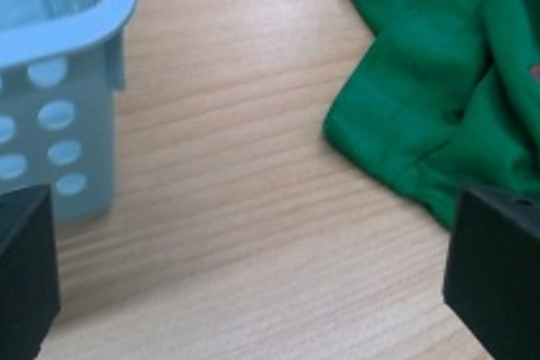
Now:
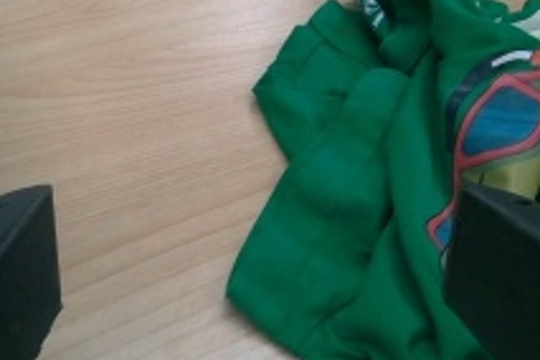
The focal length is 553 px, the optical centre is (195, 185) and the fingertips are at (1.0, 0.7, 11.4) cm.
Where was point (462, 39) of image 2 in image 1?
out of view
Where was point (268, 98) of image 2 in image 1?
out of view
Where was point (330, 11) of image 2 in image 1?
out of view
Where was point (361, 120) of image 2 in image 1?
out of view
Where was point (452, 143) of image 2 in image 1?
out of view
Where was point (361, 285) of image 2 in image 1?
[454, 132]
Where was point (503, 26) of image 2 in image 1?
out of view
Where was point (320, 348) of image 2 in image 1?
[415, 181]
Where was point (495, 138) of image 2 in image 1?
out of view
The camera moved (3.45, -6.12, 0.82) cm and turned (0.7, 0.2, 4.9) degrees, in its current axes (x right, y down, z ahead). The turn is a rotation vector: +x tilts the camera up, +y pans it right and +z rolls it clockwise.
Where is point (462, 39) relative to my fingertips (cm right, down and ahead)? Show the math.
In image 1: out of view, so can't triangulate
Depth ≈ 20.7 cm
Right of the camera = (x − centre x) × depth / focal length = (462 − 195) × 20.7 / 553 = 10.0 cm
Down from the camera = (y − centre y) × depth / focal length = (39 − 185) × 20.7 / 553 = -5.5 cm
Offset = (right, down, depth) − fingertips = (10.0, -5.5, 20.7) − (1.0, 0.7, 11.4) = (9.0, -6.2, 9.3) cm
Between the fingers? no
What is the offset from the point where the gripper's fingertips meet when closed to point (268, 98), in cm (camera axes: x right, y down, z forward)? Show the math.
In image 1: out of view, so can't triangulate
Depth ≈ 25.5 cm
Right of the camera = (x − centre x) × depth / focal length = (268 − 195) × 25.5 / 553 = 3.4 cm
Down from the camera = (y − centre y) × depth / focal length = (98 − 185) × 25.5 / 553 = -4.0 cm
Offset = (right, down, depth) − fingertips = (3.4, -4.0, 25.5) − (1.0, 0.7, 11.4) = (2.4, -4.7, 14.1) cm
Between the fingers? no
